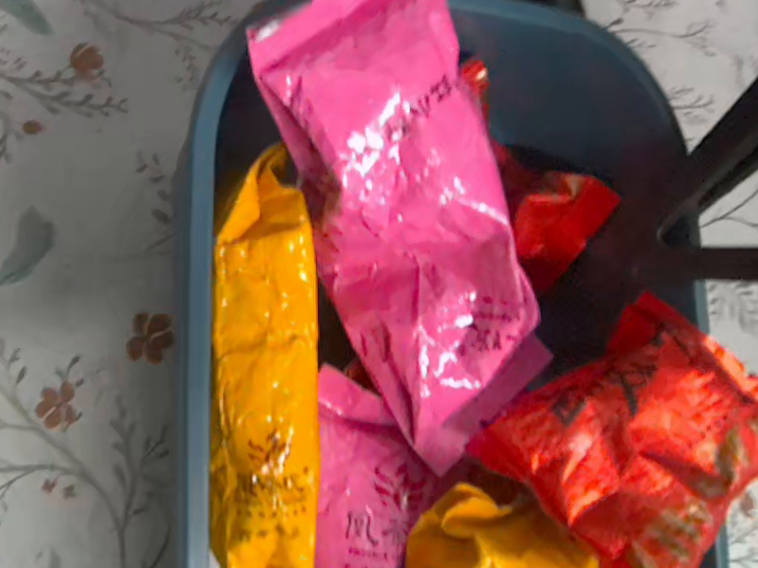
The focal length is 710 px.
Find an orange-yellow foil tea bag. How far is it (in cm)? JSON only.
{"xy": [260, 431], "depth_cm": 15.9}
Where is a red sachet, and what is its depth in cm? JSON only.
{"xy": [641, 443], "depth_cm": 17.6}
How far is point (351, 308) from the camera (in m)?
0.182
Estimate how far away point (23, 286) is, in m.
0.226
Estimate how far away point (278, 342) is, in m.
0.163
